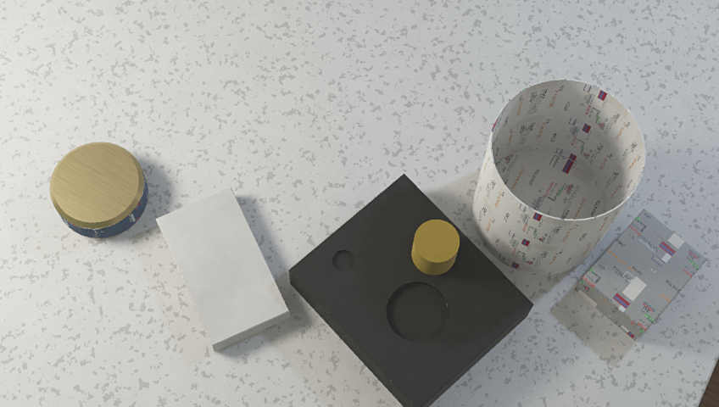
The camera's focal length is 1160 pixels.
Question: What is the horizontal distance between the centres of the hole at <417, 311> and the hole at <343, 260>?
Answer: 7.9 cm

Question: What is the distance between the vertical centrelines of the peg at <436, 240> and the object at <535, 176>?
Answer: 11.7 cm

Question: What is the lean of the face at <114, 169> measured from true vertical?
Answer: 90°

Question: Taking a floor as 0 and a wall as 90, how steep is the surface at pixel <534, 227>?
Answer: 89°

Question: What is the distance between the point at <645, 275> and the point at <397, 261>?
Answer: 22.0 cm

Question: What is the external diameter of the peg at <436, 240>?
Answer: 3.9 cm

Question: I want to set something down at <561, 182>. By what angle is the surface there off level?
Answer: 0°

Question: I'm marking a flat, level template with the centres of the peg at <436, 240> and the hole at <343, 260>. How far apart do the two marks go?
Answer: 8.0 cm

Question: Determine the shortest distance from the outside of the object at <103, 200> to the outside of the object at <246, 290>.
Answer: 1.9 cm

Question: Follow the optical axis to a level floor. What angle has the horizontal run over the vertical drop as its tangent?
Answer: 22°

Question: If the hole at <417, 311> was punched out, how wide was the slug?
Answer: 5.4 cm

